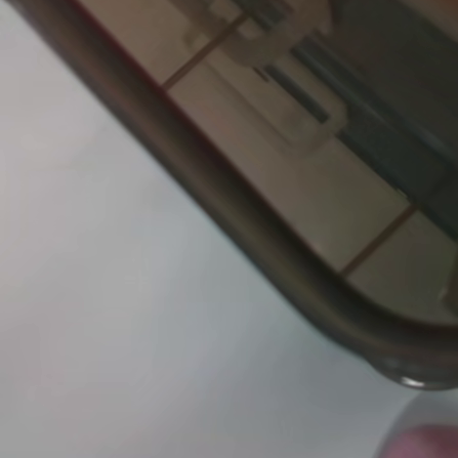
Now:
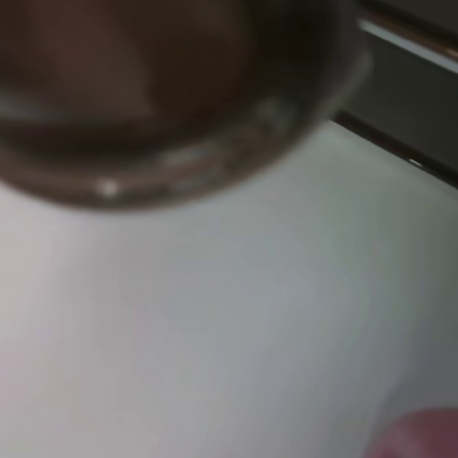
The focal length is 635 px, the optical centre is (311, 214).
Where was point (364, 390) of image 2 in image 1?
[385, 398]
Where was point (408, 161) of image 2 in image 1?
[449, 236]
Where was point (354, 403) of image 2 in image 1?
[376, 405]
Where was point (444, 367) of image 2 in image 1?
[446, 392]
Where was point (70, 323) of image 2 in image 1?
[173, 306]
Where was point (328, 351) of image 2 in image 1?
[363, 365]
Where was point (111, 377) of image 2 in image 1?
[198, 352]
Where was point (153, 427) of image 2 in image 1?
[224, 395]
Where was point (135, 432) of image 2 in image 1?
[210, 396]
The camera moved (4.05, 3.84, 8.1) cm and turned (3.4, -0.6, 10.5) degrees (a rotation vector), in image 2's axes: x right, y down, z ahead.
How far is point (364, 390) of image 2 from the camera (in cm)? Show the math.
In image 1: (385, 398)
Lens distortion: small
With the camera's turn undone = (385, 398) rotated by (-3.4, 0.6, -10.5) degrees = (430, 422)
Parallax in x = 430 - 364 = 66 px
Pixels from centre = 430 - 311 = 119 px
Depth = (focal length * move right - pixels from centre * move ahead) / parallax = (635 * 4.05 - 119 * 8.1) / 66 = (2571.75 - 963.9) / 66 = 1607.85 / 66 = 24.4 cm
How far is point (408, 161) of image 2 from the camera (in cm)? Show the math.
In image 1: (449, 236)
Lens distortion: small
With the camera's turn undone = (449, 236) rotated by (-3.4, 0.6, -10.5) degrees = (461, 247)
Parallax in y = 247 - 161 = 86 px
Pixels from centre = 247 - 214 = 33 px
Depth = (focal length * move down - pixels from centre * move ahead) / parallax = (635 * 3.84 - 33 * 8.1) / 86 = (2438.4 - 267.3) / 86 = 2171.1 / 86 = 25.2 cm
